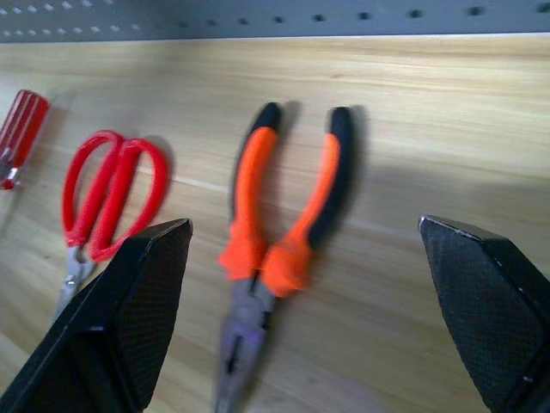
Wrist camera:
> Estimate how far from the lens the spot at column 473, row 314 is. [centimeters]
Depth: 7.5 centimeters.
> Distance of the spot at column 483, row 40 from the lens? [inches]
Roughly 5.9 inches from the viewpoint.
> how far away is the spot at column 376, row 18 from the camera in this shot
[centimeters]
16.9 centimeters from the camera.
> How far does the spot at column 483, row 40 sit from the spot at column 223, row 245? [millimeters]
Close to 156 millimeters.
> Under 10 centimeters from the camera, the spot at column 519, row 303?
yes
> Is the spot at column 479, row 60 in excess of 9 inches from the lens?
no
